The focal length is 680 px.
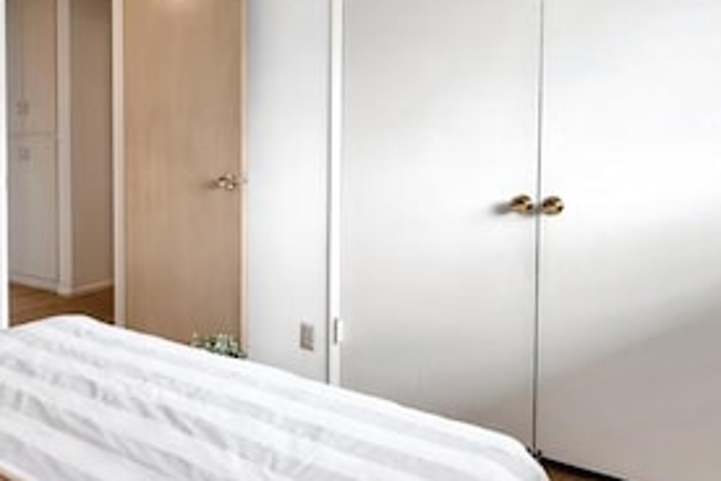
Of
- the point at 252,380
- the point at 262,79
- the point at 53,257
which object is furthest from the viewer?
the point at 53,257

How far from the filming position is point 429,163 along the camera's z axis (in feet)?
8.94

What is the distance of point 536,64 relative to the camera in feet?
8.19

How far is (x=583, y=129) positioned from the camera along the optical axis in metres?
2.47

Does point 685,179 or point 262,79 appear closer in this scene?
point 685,179

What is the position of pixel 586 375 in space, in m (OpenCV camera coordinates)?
(0.69, 0.42, 2.60)

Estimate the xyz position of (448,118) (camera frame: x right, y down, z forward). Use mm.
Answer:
(299, -466, 2665)

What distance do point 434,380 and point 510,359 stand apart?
0.31 metres

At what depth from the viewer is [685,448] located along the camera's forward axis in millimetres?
2506

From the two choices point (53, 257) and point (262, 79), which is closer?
point (262, 79)

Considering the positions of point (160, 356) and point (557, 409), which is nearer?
point (160, 356)

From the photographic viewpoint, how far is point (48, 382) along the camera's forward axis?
147 centimetres

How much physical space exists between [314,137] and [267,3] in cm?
64

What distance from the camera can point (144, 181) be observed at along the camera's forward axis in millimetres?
3224

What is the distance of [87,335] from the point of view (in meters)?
1.79

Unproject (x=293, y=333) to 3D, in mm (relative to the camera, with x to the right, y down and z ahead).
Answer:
(-321, 395, 3096)

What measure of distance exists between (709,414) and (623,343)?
0.28 meters

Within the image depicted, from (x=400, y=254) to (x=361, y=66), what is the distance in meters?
0.77

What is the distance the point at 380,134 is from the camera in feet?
9.14

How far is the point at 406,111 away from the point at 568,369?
1.05 metres

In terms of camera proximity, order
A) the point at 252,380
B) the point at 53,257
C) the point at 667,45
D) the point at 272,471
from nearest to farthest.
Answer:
the point at 272,471
the point at 252,380
the point at 667,45
the point at 53,257

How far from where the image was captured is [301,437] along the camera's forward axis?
1340mm

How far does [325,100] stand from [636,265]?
1241mm
